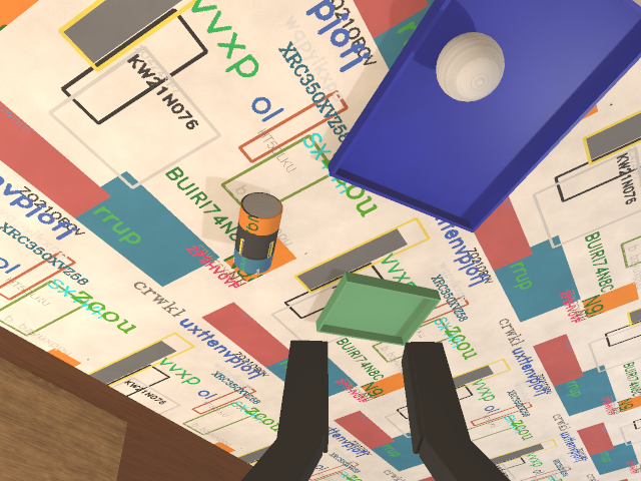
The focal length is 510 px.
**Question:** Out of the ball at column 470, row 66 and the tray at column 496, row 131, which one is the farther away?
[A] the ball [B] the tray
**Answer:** [B]

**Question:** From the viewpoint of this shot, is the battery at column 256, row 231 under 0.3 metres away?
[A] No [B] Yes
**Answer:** [A]

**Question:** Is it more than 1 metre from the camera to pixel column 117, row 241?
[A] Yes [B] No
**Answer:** [B]

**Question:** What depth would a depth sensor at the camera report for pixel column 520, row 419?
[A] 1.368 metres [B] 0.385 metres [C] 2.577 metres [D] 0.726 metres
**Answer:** [D]

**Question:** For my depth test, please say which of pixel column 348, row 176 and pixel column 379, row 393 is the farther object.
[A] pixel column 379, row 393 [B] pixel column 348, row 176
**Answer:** [A]

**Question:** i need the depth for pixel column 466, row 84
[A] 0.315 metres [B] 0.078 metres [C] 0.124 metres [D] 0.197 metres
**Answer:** [A]

